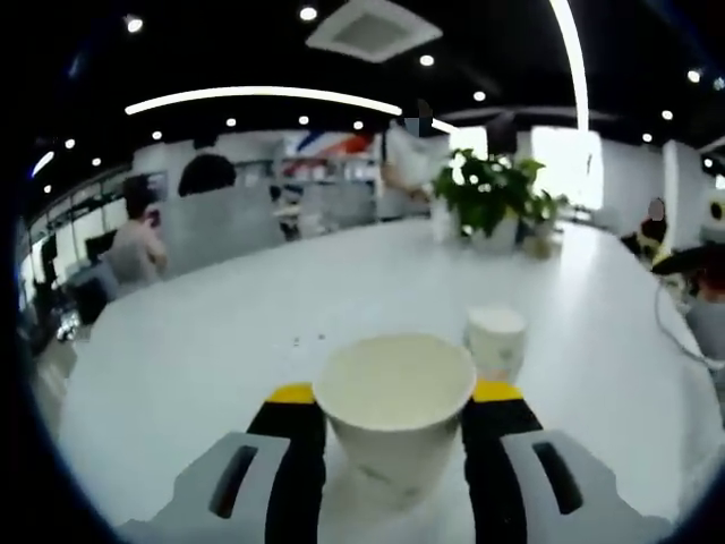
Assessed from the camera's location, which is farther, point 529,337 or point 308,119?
point 308,119

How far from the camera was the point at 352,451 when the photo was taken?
0.082 meters

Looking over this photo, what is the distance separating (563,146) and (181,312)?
5880 mm

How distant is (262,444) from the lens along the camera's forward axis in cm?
5.7

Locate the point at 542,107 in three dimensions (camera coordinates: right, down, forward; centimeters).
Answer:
(283.2, -311.8, 284.2)

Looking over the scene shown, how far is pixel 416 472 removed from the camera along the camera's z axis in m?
0.083

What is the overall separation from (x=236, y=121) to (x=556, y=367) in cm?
529.0

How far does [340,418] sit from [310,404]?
0.071ft

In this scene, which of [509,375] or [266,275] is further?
[266,275]

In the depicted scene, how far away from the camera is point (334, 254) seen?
679 mm

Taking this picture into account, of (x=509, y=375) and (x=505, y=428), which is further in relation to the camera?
(x=509, y=375)

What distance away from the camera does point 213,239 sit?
0.671 metres

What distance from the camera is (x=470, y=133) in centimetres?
496.0

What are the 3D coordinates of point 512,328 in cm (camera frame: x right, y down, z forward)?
(9.4, 3.7, 16.0)

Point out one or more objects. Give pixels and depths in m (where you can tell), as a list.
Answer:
- white table (203, 339): 0.277 m
- upright paper cup (394, 391)

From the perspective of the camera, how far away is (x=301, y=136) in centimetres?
449.4

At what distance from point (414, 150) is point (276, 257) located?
1.027 m

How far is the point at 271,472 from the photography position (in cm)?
4.8
